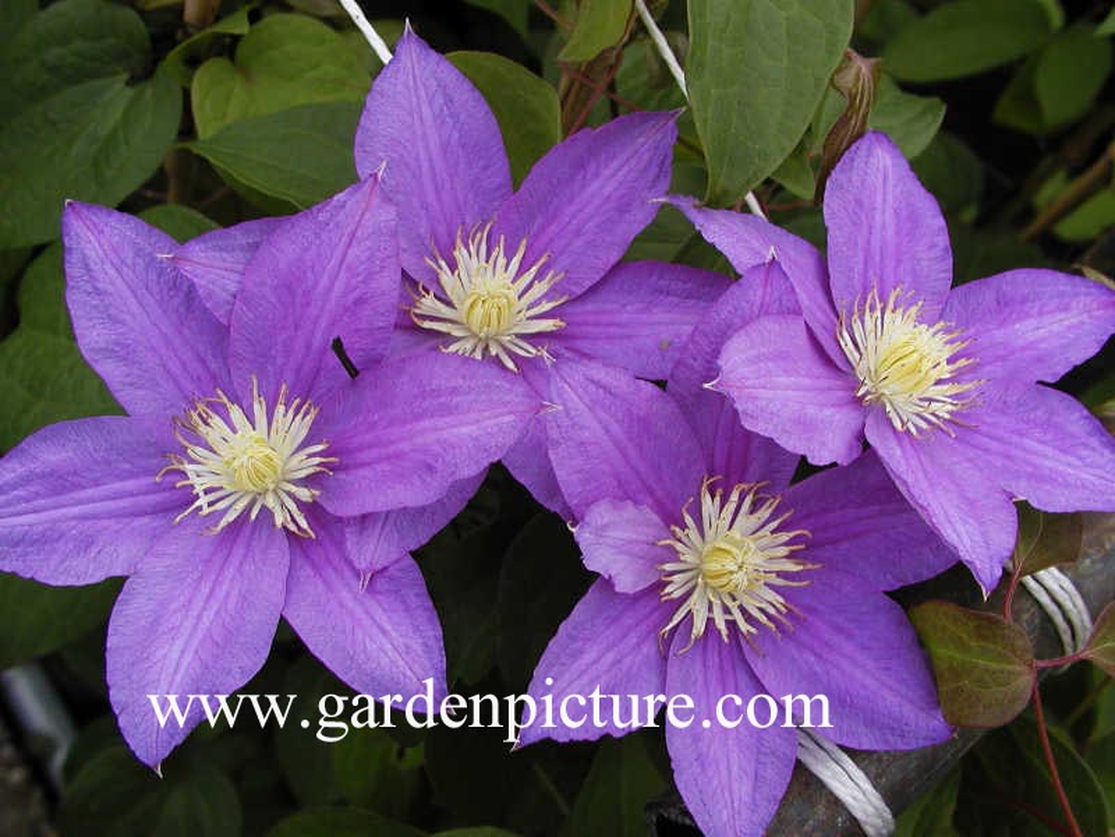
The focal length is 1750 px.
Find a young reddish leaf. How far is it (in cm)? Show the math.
Pixel: (976, 663)
Endpoints: (931, 601), (1013, 716)
Size in pixels = √((1013 - 931)² + (716 - 601)²) = 141 px
Actual size ≈ 3.6 cm
Depth = focal length · actual size / size in pixels = 1750 · 3.6 / 141 = 44.7 cm
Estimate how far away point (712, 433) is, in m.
0.440
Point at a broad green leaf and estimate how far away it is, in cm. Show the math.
Pixel: (276, 73)
Endpoints: (191, 98), (353, 52)
Size in pixels = √((353 - 191)² + (98 - 52)²) = 168 px
Actual size ≈ 5.2 cm
Depth = focal length · actual size / size in pixels = 1750 · 5.2 / 168 = 54.2 cm
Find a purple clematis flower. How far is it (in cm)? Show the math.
Pixel: (523, 239)
Endpoints: (381, 76), (648, 377)
Size in pixels = √((648 - 381)² + (377 - 76)²) = 402 px
Actual size ≈ 10.5 cm
Depth = focal length · actual size / size in pixels = 1750 · 10.5 / 402 = 45.7 cm
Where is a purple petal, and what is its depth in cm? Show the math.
Pixel: (193, 627)
Endpoints: (126, 738), (257, 523)
Size in pixels = √((257 - 126)² + (738 - 523)²) = 252 px
Actual size ≈ 6.2 cm
Depth = focal length · actual size / size in pixels = 1750 · 6.2 / 252 = 43.1 cm
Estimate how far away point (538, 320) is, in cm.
46.0
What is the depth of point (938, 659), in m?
0.442
